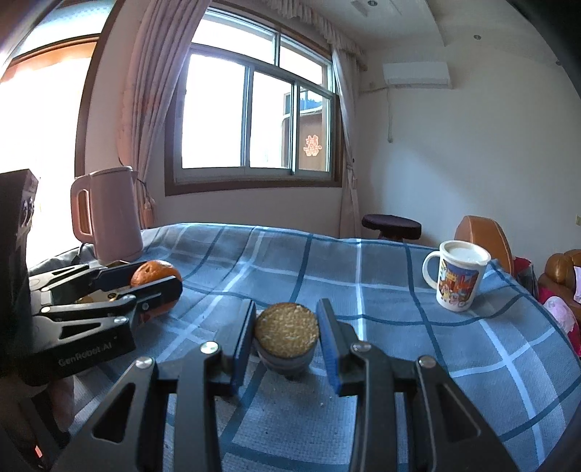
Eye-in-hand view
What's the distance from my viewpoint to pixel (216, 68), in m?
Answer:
1.148
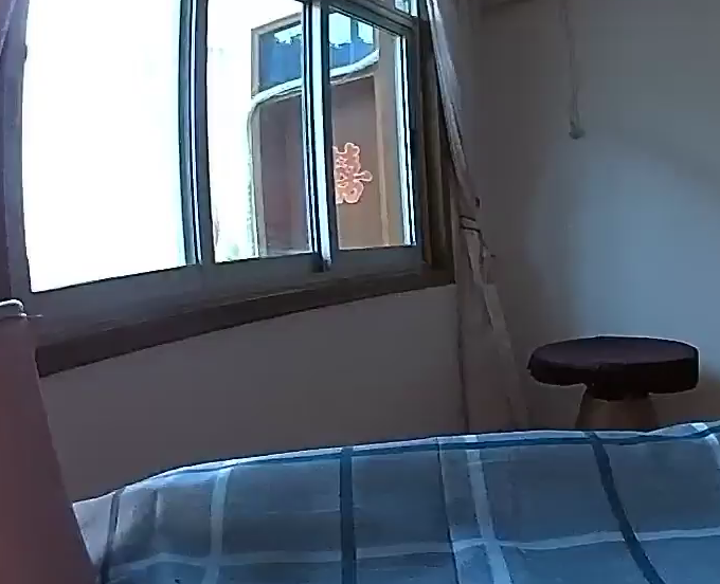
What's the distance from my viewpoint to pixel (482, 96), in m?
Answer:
2.742
